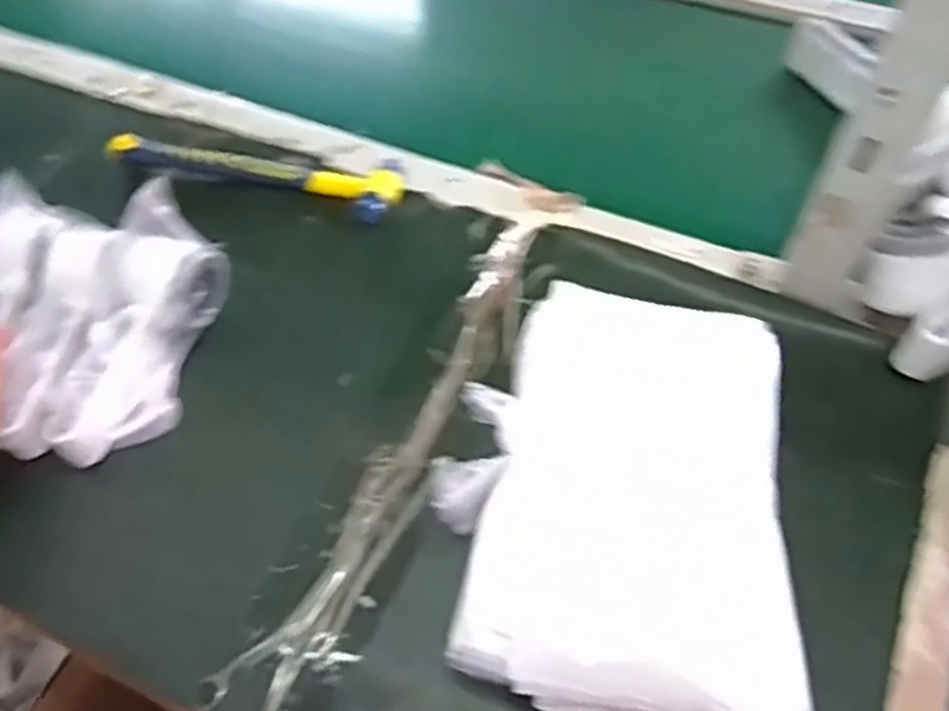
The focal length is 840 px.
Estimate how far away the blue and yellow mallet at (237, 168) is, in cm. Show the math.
Endpoints: (106, 155), (404, 195)
Real span ≈ 24.6 cm
Apparent span = √((404 − 106)² + (195 − 155)²) = 301 px
Distance from the camera = focal length × real span ÷ apparent span = 840 × 24.6 ÷ 301 = 68.7 cm
